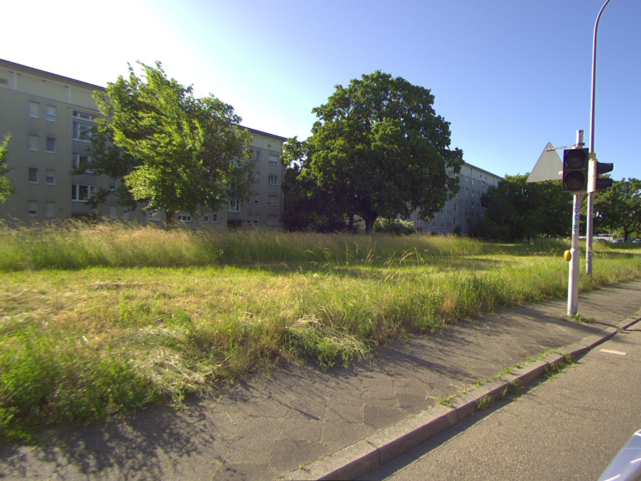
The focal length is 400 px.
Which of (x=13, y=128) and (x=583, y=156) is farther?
(x=13, y=128)

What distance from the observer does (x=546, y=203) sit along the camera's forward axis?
241ft

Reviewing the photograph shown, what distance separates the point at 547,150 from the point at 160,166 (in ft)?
47.7

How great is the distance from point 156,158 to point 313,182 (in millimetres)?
20441

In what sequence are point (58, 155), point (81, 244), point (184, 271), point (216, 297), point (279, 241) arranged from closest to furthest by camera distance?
1. point (216, 297)
2. point (184, 271)
3. point (81, 244)
4. point (279, 241)
5. point (58, 155)

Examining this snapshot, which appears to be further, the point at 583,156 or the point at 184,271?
the point at 184,271

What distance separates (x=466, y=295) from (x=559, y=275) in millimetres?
5431

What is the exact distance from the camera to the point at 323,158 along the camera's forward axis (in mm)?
32037

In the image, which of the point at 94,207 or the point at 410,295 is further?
the point at 94,207

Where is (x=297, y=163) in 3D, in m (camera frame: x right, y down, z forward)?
(-2.22, -7.29, 39.19)

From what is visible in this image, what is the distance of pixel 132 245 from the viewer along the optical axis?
11433 millimetres

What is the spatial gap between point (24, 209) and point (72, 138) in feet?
23.3

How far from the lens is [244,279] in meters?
8.69

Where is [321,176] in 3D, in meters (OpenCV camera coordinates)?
(0.08, -4.96, 31.78)

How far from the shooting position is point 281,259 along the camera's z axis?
1368 centimetres

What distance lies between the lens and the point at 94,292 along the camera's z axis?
648cm

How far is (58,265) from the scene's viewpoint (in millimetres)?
9638

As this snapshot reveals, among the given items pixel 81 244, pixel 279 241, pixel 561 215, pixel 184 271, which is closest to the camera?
pixel 184 271

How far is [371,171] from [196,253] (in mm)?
21591

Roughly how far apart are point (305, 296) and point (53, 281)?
440 cm

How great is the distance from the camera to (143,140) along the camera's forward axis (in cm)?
1546

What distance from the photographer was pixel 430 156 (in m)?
32.0

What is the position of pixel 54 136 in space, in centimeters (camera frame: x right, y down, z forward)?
(-2301, -868, 3487)
